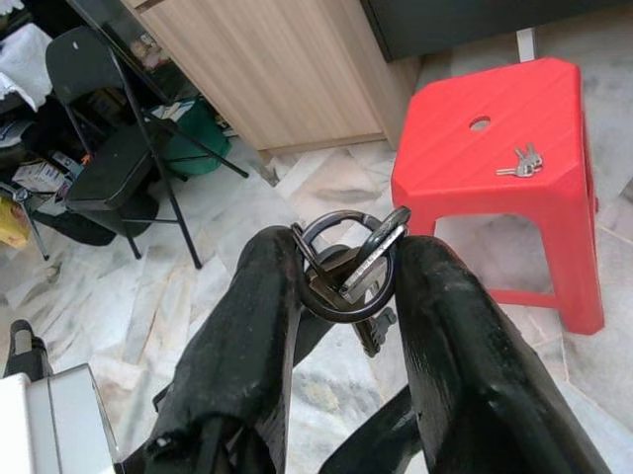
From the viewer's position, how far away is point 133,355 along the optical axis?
148.5 centimetres

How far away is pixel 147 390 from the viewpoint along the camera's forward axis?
1.348 meters

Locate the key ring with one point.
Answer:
(346, 265)

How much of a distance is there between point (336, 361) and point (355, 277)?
1020 mm

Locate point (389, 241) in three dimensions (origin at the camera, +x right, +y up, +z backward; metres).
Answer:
(0.017, -0.002, -0.089)

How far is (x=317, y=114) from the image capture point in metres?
1.331

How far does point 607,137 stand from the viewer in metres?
1.018

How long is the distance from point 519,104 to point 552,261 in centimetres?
26.3

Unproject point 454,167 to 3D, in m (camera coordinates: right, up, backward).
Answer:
(0.221, 0.103, -0.620)

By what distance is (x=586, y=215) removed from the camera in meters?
0.584

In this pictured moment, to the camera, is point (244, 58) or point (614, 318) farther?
point (244, 58)

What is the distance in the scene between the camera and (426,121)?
27.71 inches

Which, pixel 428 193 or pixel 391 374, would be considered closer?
pixel 428 193

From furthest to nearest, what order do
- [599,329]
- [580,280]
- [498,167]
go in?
[599,329]
[580,280]
[498,167]

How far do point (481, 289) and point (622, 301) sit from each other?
971mm

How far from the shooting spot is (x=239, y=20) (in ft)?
3.578

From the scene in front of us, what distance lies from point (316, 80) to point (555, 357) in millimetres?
952

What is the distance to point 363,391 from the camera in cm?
97.6
